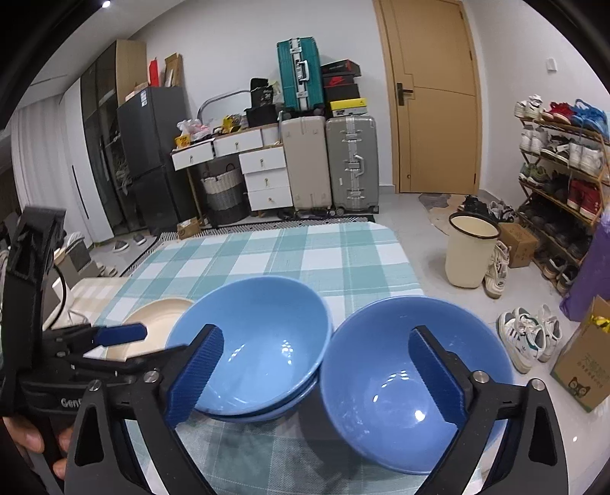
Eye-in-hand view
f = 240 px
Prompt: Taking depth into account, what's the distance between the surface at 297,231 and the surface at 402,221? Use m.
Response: About 1.472 meters

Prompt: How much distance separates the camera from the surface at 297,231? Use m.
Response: About 0.639 meters

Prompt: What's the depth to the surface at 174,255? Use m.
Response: About 0.609 meters

